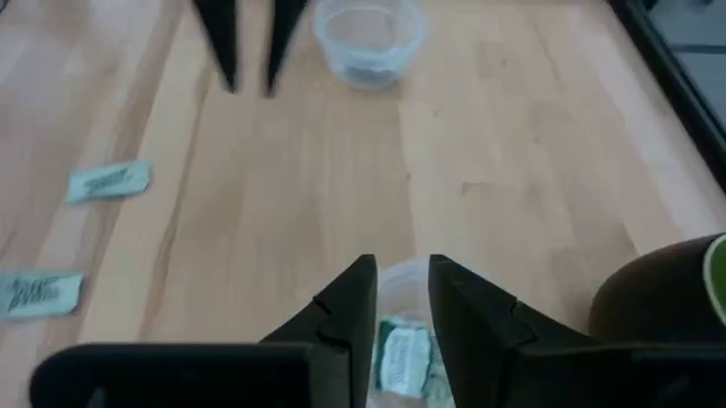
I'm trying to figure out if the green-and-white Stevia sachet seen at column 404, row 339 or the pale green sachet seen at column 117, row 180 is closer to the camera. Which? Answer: The green-and-white Stevia sachet
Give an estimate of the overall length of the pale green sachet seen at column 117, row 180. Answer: 6.3 cm
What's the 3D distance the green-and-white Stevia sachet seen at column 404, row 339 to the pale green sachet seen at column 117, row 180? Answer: 26.1 cm
